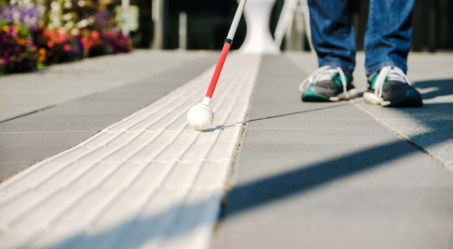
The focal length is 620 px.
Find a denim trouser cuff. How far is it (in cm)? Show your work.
Pixel: (385, 64)
Edge pixels: (366, 69), (405, 65)
Span in pixels = sqrt((405 - 366)^2 + (69 - 65)^2) = 39 px
True span: about 9.4 cm
Depth = focal length * true span / span in pixels = 620 * 9.4 / 39 = 149.4 cm
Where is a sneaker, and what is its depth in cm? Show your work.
Pixel: (391, 89)
Edge pixels: (368, 82), (421, 98)
Span in pixels = sqrt((421 - 368)^2 + (98 - 82)^2) = 55 px
True span: about 12.9 cm
Depth = focal length * true span / span in pixels = 620 * 12.9 / 55 = 145.4 cm
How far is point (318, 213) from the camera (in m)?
0.90
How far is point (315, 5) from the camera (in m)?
1.63
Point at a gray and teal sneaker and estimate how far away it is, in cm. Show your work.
Pixel: (328, 85)
Edge pixels: (299, 88), (352, 84)
Span in pixels = sqrt((352 - 299)^2 + (88 - 84)^2) = 53 px
True span: about 13.4 cm
Depth = focal length * true span / span in pixels = 620 * 13.4 / 53 = 156.8 cm
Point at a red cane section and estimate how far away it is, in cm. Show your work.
Pixel: (218, 70)
Edge pixels: (208, 96), (227, 43)
Span in pixels = sqrt((227 - 208)^2 + (96 - 43)^2) = 56 px
True span: about 11.5 cm
Depth = focal length * true span / span in pixels = 620 * 11.5 / 56 = 127.3 cm
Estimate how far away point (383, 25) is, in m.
1.52
